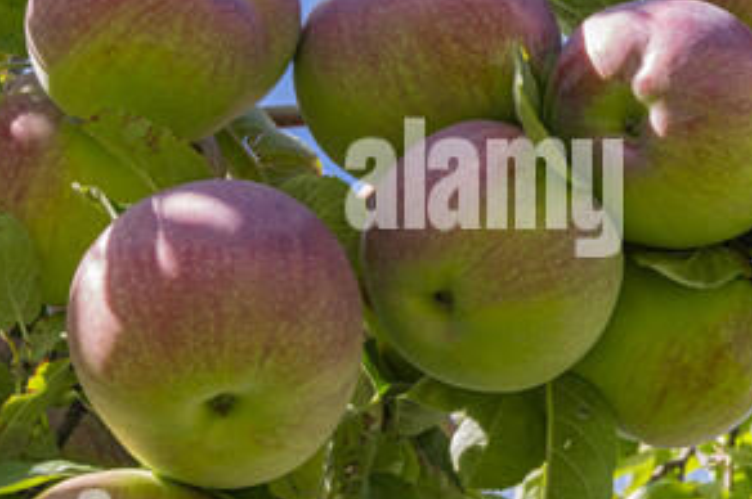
- the apple @ (217, 333) depth (inches): 17
- pixel (410, 32) z-depth (inches): 20
- pixel (68, 65) distance from viewpoint (inches): 19
- measured depth of pixel (670, 340) (inches): 20
- pixel (75, 91) camera distance (inches): 19
